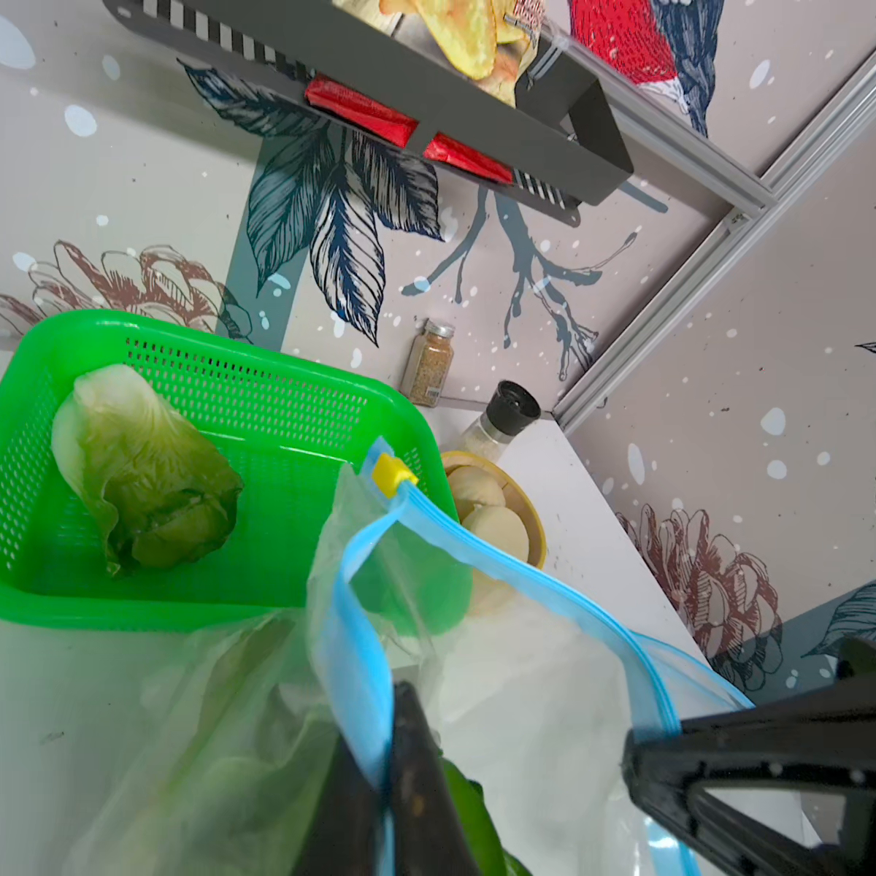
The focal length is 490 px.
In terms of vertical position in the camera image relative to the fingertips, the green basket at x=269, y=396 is further up.
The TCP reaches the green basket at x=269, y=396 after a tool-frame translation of 11 cm to the left, 12 cm down and 41 cm forward.
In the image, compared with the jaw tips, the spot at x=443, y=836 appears lower.
